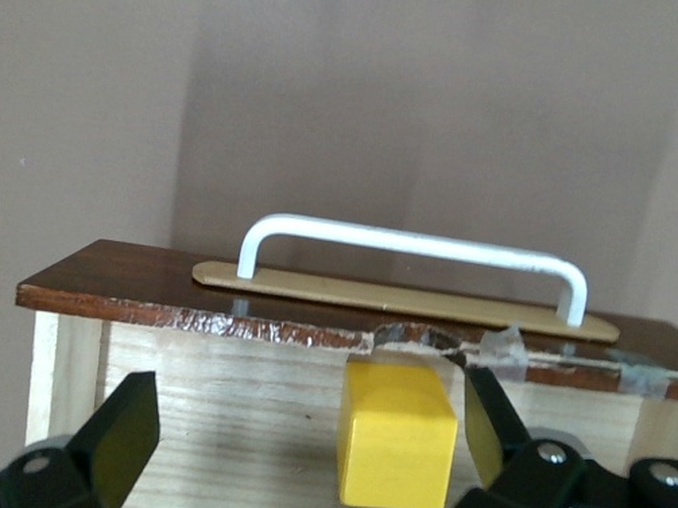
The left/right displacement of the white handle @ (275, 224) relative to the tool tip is 2.0 centimeters left.
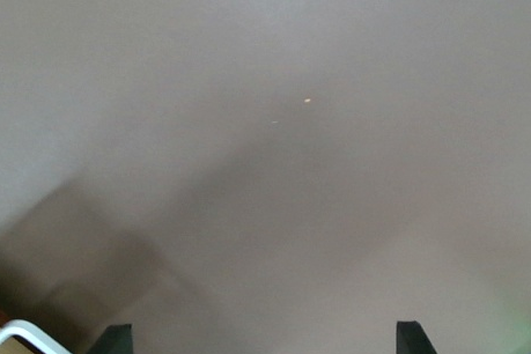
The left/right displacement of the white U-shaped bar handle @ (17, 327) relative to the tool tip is 24.8 centimeters left.
